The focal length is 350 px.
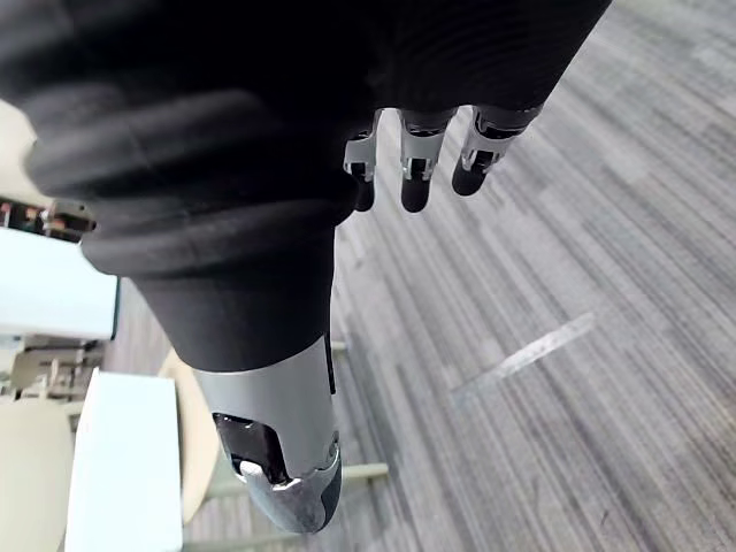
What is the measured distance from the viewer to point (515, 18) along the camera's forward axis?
0.07 metres

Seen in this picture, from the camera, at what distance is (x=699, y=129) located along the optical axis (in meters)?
0.56

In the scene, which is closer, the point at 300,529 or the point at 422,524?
the point at 300,529

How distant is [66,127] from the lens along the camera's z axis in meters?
0.05

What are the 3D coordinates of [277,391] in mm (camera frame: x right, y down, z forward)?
(-15, 20, 67)

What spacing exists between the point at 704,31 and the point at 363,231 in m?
0.83

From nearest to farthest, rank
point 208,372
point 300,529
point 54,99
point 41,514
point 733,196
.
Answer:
point 54,99, point 208,372, point 300,529, point 733,196, point 41,514

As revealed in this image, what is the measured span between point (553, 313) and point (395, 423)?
1.482 ft

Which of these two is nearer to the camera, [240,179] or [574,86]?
[240,179]

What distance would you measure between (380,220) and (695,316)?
747 millimetres

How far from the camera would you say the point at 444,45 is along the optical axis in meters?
0.07

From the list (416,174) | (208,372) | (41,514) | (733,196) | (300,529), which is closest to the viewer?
(208,372)

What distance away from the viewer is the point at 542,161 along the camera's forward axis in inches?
29.54

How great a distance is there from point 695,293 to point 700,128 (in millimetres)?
280

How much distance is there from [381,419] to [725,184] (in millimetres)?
804

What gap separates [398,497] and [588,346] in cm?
53.4

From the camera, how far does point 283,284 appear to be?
5.9 cm

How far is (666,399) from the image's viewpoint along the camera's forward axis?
1.719 feet

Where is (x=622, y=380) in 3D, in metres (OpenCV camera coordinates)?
(0.434, 0.149, 0.568)

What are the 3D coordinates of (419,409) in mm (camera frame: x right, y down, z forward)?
(148, 286, 829)

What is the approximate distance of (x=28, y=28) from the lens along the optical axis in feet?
0.12

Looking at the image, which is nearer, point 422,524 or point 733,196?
point 733,196

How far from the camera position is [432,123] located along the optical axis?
0.412 feet
